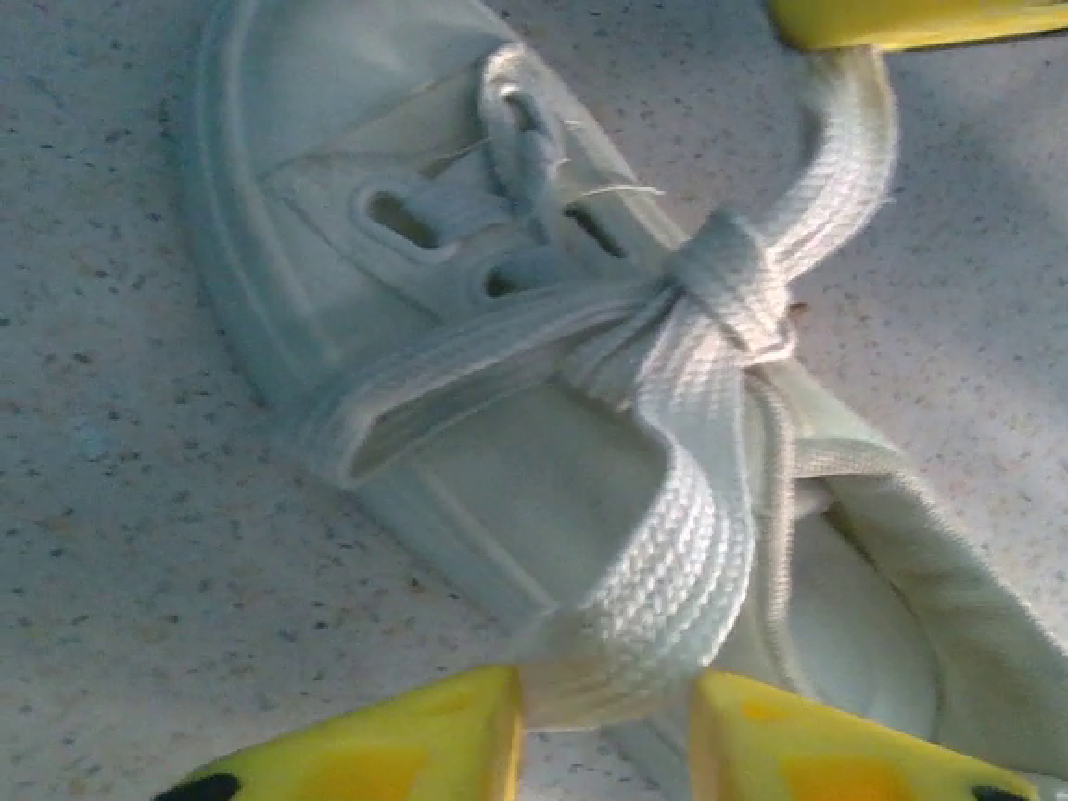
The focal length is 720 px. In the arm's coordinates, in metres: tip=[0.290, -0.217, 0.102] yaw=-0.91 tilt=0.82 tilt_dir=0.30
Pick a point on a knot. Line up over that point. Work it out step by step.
Knot: pixel (724, 267)
Spot straight below the gripper: (603, 709)
Error right in the image ≈ 0.015 m
Error up in the image ≈ 0.060 m
Image right, in the arm's axes = (cos(yaw), sin(yaw)) = (cos(-0.91), sin(-0.91)) = (0.614, -0.790)
Image up, in the arm's axes = (-sin(yaw), cos(yaw)) = (0.790, 0.614)
Move = error right × image right + error up × image up = 0.015 × (0.614, -0.790) + 0.060 × (0.790, 0.614) = (0.057, 0.025) m
Target = tip + move = (0.290, -0.217) + (0.057, 0.025) = (0.347, -0.192) m
Distance to move = √(0.057² + 0.025²) = 0.062 m
Lined up to begin with (within 0.02 m)? 0.062 ≥ 0.02, so no
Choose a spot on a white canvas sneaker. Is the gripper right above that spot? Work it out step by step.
White canvas sneaker: pixel (549, 381)
Spot straight below the gripper: (603, 709)
Error right in the image ≈ -0.002 m
Error up in the image ≈ 0.052 m
Image right, in the arm's axes = (cos(yaw), sin(yaw)) = (cos(-0.91), sin(-0.91)) = (0.614, -0.790)
Image up, in the arm's axes = (-sin(yaw), cos(yaw)) = (0.790, 0.614)
Move = error right × image right + error up × image up = -0.002 × (0.614, -0.790) + 0.052 × (0.790, 0.614) = (0.040, 0.034) m
Target = tip + move = (0.290, -0.217) + (0.040, 0.034) = (0.330, -0.183) m
Distance to move = √(0.040² + 0.034²) = 0.052 m
Lined up (within 0.02 m)? 0.052 ≥ 0.02, so no
